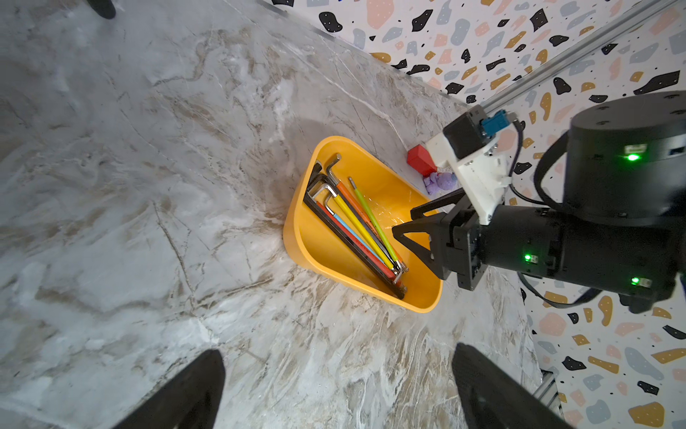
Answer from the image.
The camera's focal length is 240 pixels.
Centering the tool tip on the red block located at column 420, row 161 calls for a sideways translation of 15.4 centimeters to the right.
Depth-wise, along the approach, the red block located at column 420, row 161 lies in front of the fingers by 39.3 centimeters.
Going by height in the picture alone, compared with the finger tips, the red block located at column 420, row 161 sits higher.
